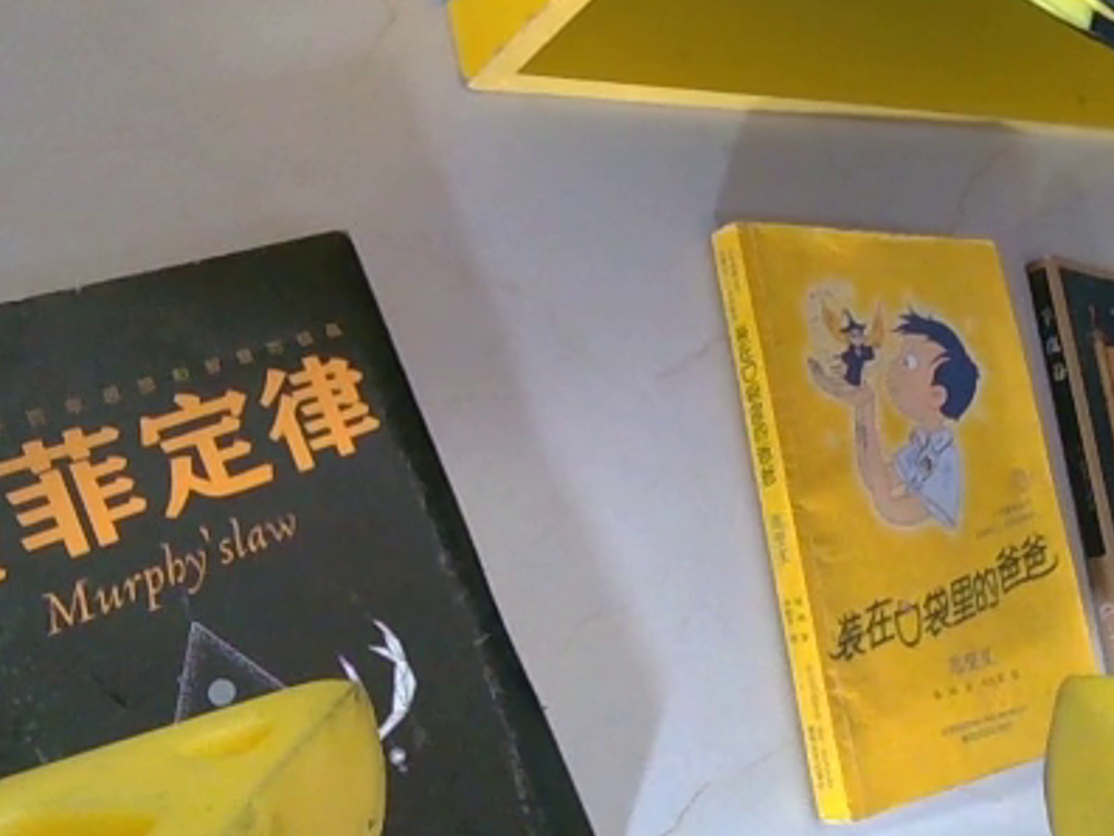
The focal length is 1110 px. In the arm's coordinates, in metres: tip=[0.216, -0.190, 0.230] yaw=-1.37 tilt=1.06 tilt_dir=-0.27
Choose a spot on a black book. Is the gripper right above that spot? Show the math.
Black book: pixel (136, 550)
Where the gripper would land: (112, 805)
Gap right in the image ≈ -0.009 m (measured parallel to the ground, though from here the point appears right of the landing spot)
Gap up in the image ≈ 0.054 m
Image right, in the arm's axes = (cos(yaw), sin(yaw)) = (cos(-1.37), sin(-1.37)) = (0.199, -0.980)
Image up, in the arm's axes = (-sin(yaw), cos(yaw)) = (0.980, 0.199)
Move = gap right · image right + gap up · image up = -0.009 · (0.199, -0.980) + 0.054 · (0.980, 0.199) = (0.051, 0.020) m
New position = tip + move = (0.216, -0.190) + (0.051, 0.020) = (0.267, -0.170) m
Distance to move = √(0.051² + 0.020²) = 0.055 m
Lined up (within 0.02 m)? 0.055 ≥ 0.02, so no
